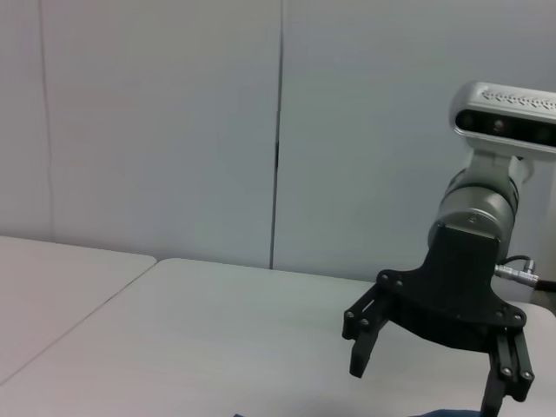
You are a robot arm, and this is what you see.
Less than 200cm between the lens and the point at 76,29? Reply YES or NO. YES.
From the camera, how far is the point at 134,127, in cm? About 84.0cm from the camera.
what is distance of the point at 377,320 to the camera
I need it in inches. Close to 15.3in.
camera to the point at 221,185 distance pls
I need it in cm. Depth: 83.2cm.
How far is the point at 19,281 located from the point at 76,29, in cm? About 38.8cm.
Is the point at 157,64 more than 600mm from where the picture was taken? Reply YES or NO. YES.
